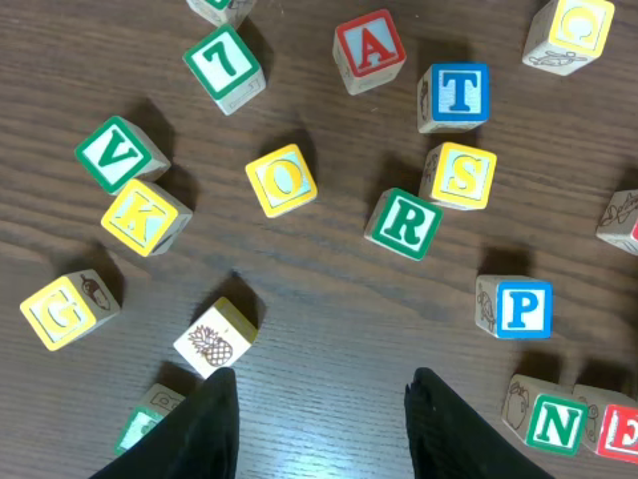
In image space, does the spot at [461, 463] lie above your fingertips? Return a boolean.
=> False.
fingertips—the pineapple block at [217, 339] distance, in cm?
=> It measures 14.0 cm.
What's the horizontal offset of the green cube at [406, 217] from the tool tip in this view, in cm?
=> My estimate is 4.6 cm to the right.
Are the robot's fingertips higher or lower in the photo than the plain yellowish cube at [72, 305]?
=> In the photo, the robot's fingertips appear lower than the plain yellowish cube at [72, 305].
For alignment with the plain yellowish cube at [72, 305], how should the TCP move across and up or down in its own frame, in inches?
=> To line the gripper up with the plain yellowish cube at [72, 305] in its own frame, it should move 5.0 in to the left and 2.2 in down.
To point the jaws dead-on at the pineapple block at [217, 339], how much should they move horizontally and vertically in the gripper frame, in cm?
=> The sideways and vertical offset from the gripper's axis to the pineapple block at [217, 339] is 5.2 cm to the left and 7.3 cm down.
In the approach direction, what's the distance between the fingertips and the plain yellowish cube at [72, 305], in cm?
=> Roughly 11.3 cm ahead of the tips.
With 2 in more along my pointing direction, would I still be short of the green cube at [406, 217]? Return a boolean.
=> True
